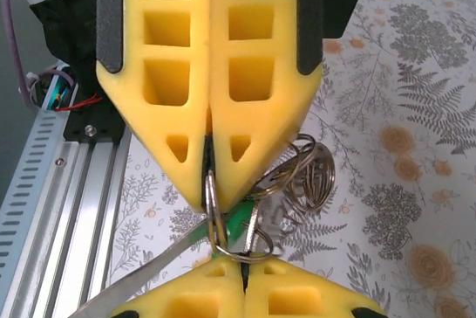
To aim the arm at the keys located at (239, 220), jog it 0.1 centimeters to the left and 1.3 centimeters up.
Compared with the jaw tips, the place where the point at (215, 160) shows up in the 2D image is higher.
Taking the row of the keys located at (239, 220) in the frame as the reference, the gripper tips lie below it.
